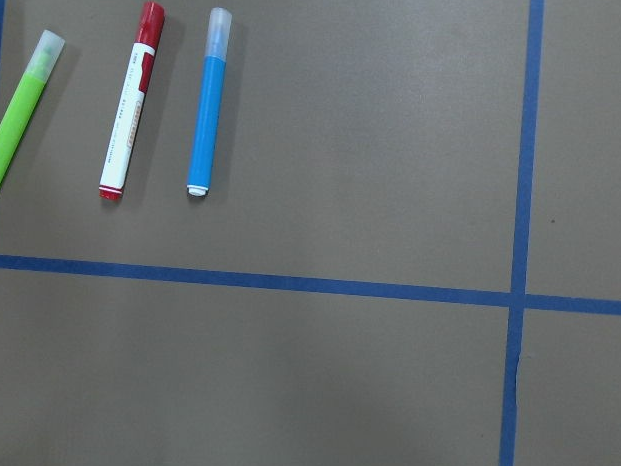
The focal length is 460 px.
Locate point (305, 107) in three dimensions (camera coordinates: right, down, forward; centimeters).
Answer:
(-0.4, -9.1, 33.4)

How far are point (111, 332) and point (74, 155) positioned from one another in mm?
134

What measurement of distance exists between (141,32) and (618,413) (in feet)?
1.404

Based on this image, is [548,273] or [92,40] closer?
[548,273]

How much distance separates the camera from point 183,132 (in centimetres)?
33.8

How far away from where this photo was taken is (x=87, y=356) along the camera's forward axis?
0.337m

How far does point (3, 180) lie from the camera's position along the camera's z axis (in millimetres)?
344

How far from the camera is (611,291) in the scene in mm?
320

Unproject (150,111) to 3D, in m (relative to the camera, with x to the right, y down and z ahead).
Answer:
(-0.118, -0.090, 0.340)

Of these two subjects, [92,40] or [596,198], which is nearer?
[596,198]

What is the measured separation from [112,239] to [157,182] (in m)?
0.053

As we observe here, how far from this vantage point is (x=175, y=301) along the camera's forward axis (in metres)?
0.335

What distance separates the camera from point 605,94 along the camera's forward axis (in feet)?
1.063

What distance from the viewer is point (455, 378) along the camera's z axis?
1.063ft

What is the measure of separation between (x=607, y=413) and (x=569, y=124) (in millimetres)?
202

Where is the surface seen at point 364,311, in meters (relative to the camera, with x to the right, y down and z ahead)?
(0.038, 0.056, 0.328)

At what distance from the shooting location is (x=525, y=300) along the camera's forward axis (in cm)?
32.3

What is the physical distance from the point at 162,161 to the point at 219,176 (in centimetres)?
4.4

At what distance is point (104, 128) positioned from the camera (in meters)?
0.342

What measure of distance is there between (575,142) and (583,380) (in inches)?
6.52
